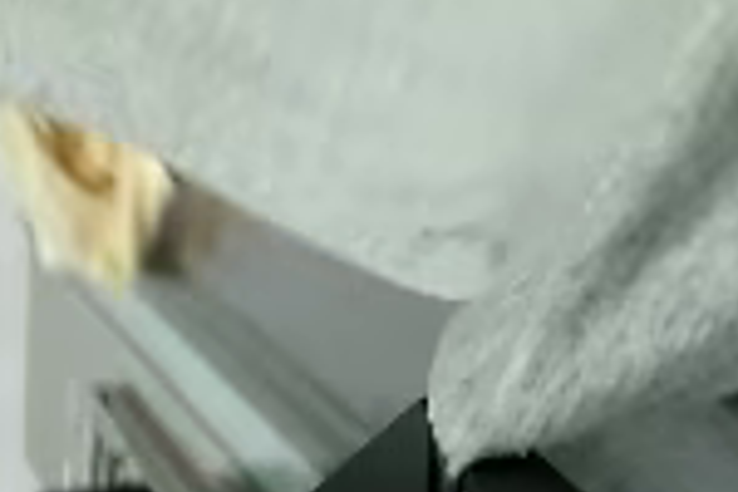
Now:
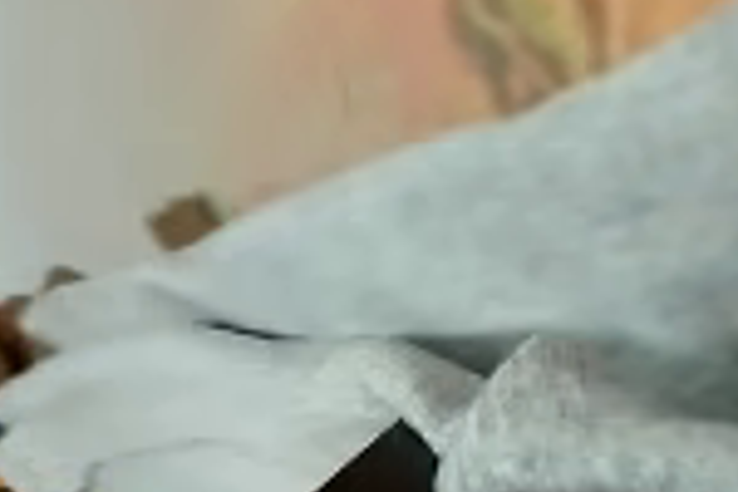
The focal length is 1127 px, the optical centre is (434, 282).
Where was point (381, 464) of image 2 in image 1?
on the gripper
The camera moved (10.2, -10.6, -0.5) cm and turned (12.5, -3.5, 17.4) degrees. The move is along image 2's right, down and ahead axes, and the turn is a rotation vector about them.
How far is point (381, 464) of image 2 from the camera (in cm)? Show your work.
Match in image 1: it moves with the camera, so can't triangulate
Depth: about 16.4 cm
